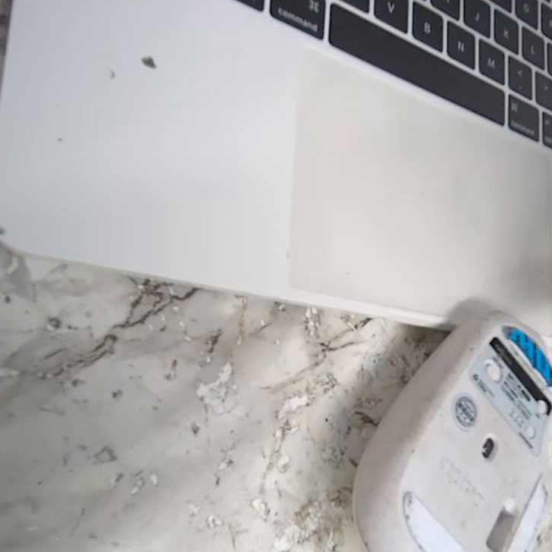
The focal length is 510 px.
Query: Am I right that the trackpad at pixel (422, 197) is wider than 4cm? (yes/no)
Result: Yes.
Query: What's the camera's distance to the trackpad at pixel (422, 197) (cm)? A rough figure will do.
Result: 21cm.
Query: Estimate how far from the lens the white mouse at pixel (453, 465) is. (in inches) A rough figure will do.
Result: 7in.
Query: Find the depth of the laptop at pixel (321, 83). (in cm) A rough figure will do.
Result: 19cm.
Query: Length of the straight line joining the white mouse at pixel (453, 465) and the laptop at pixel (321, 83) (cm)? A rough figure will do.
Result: 14cm.
